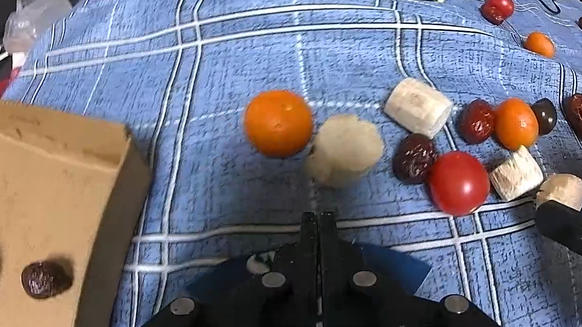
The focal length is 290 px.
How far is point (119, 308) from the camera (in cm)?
9.5
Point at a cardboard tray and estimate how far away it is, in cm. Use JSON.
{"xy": [68, 201], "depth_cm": 11.6}
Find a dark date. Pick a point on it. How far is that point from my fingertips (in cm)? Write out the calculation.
Where the fingertips would meet: pixel (317, 219), depth ≈ 13.1 cm
Dark date: pixel (415, 154), depth ≈ 13.6 cm
Ahead = object depth - fingertip depth = 13.6 - 13.1 = 0.5 cm
Right of the fingertips ≈ 4.7 cm
Down from the fingertips ≈ -2.9 cm
Straight-line distance = √(ahead² + right² + down²) = √(0.5² + 4.7² + (-2.9)²) = 5.5 cm
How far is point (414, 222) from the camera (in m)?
0.13
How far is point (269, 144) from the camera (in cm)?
13.5
